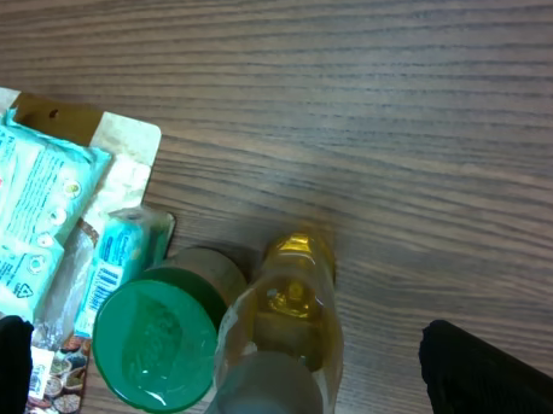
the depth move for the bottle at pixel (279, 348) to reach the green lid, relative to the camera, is farther
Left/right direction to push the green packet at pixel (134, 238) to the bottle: right.
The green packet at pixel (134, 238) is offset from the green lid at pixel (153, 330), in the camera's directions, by 18 mm left, 39 mm up and 35 mm forward.
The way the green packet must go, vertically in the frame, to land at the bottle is down.
